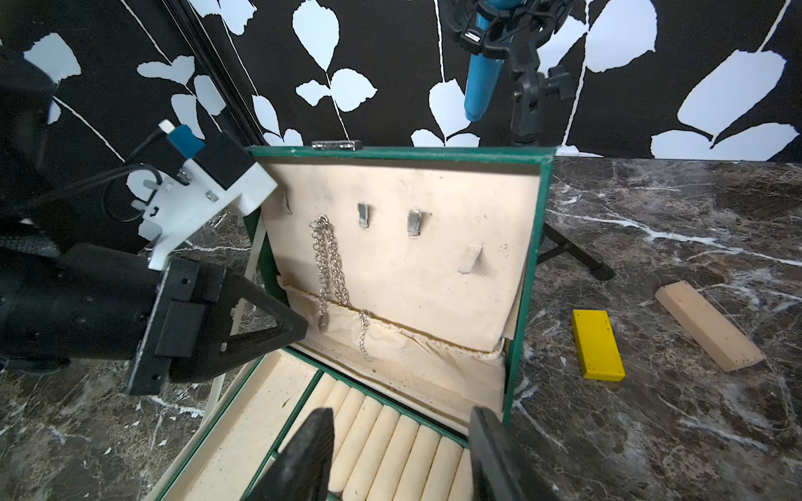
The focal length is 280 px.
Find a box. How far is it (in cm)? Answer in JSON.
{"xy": [438, 282], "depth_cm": 18.6}
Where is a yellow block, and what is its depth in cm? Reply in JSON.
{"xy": [600, 359], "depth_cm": 24.5}
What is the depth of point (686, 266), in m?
0.296
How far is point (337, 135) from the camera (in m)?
0.626
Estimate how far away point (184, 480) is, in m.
0.212
